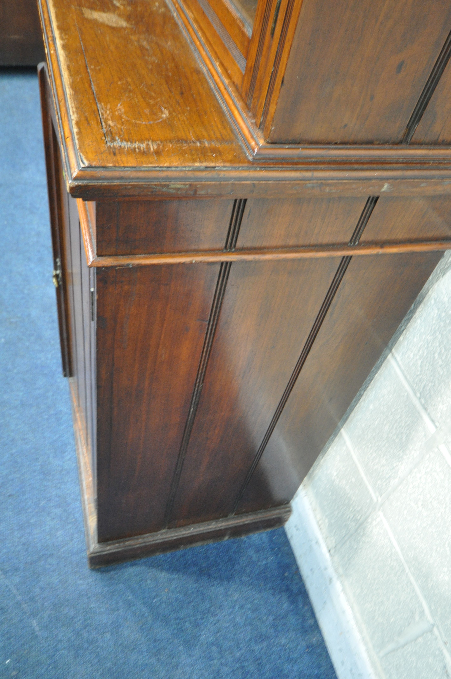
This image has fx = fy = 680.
Prompt: Say the depth of the cabinet base plinth. Roughly is fine.
Response: 1.5 m

Prompt: depth check: the spot at pixel (184,238) beyond the spot at pixel (158,556)?
Response: No

Prompt: What's the camera depth reading for the spot at pixel (423,30)? Roughly is fine.
Response: 0.8 m

